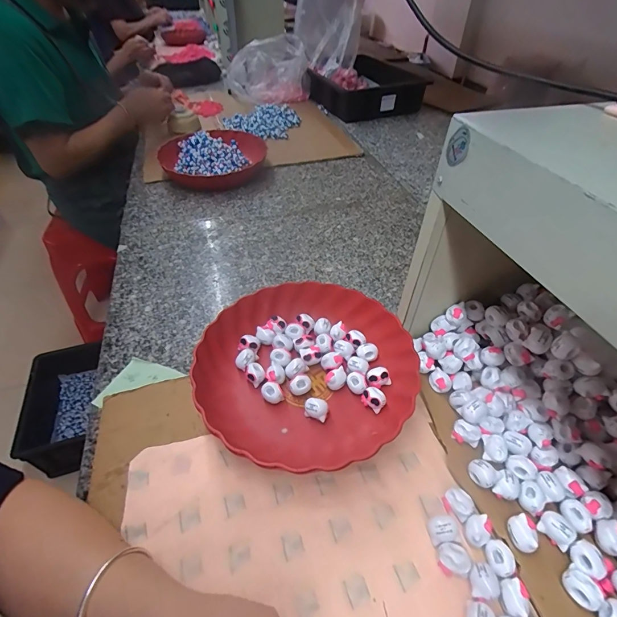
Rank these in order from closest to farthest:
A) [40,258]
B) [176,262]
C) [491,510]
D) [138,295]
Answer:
[491,510]
[138,295]
[176,262]
[40,258]

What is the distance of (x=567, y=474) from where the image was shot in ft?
1.057

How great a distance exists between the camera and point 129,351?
1.503 feet

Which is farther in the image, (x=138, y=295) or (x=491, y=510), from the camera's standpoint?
(x=138, y=295)

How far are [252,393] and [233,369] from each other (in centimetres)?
3.8

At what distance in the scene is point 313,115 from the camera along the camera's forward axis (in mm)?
1064

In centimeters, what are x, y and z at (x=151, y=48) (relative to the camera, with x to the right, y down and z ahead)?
(-59.4, -98.0, 134.0)

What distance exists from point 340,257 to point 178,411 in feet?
1.157

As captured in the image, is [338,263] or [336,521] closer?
[336,521]

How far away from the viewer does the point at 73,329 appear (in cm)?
125.7

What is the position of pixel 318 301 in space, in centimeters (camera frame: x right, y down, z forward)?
(1.3, -1.0, 47.8)

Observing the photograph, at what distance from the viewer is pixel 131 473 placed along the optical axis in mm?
347

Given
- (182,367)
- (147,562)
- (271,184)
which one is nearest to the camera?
(147,562)

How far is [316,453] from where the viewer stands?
35.2 cm

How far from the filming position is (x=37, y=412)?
113.7cm

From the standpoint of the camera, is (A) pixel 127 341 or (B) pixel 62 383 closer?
(A) pixel 127 341

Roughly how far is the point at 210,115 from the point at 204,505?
106.5 cm

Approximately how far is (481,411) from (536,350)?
0.083 meters

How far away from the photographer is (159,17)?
1759mm

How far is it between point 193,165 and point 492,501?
30.77 inches

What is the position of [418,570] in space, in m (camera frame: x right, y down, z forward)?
(0.092, 0.218, 0.295)

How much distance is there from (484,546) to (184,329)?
40.9 cm

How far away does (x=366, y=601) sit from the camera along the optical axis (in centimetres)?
28.1
